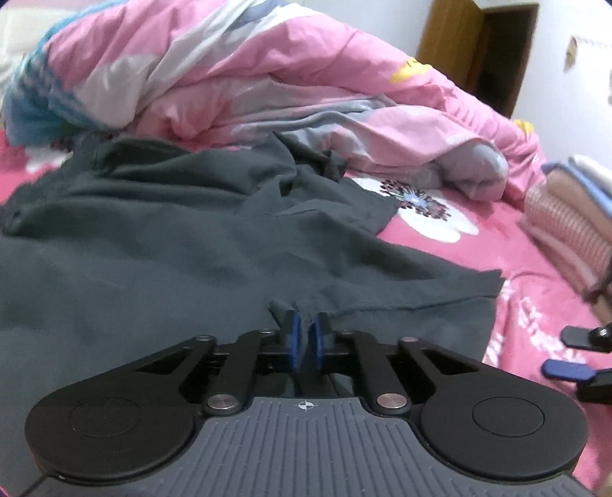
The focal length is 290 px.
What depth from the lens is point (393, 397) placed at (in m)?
0.06

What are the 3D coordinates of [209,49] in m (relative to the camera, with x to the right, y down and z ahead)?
(-0.132, -0.274, 0.301)

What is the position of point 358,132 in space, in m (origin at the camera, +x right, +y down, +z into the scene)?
(0.084, -0.193, 0.434)

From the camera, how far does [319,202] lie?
0.855ft

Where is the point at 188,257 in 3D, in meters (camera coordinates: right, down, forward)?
(-0.079, 0.004, 0.181)

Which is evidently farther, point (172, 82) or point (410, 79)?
point (410, 79)

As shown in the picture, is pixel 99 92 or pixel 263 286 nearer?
pixel 263 286

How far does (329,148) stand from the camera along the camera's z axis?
44.5 centimetres

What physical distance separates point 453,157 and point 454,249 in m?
0.24

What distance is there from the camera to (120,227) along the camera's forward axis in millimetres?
173

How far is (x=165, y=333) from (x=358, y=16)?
2.61 metres

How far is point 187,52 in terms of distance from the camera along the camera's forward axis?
0.29 m

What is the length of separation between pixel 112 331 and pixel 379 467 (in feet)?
0.47

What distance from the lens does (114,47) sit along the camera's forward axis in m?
0.24

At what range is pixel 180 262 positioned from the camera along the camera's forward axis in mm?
178

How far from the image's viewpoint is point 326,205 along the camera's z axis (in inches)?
10.26

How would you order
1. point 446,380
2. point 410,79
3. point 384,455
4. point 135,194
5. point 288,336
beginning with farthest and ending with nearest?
1. point 410,79
2. point 135,194
3. point 288,336
4. point 446,380
5. point 384,455

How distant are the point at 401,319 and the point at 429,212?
0.968 ft

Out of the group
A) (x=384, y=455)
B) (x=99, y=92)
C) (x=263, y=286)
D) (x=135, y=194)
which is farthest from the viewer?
(x=99, y=92)

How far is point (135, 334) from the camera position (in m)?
0.13

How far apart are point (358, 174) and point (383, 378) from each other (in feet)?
1.44

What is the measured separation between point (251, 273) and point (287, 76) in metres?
0.35

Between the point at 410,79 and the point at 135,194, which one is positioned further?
the point at 410,79
